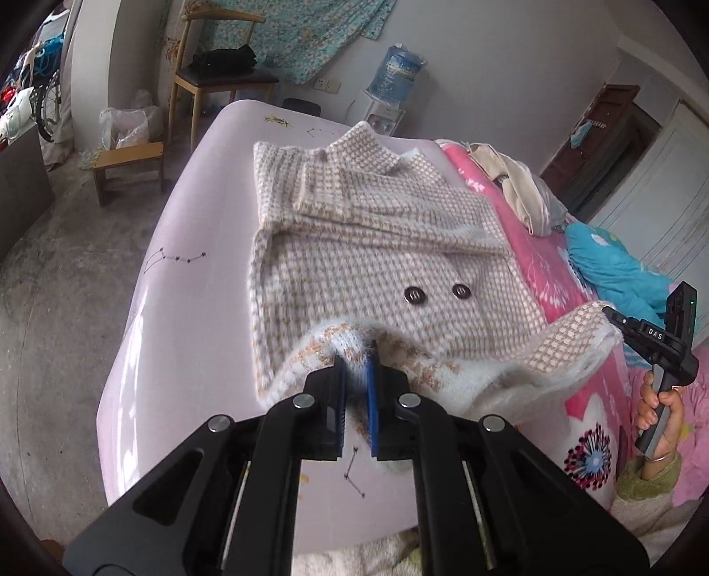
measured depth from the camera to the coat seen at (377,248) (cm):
33
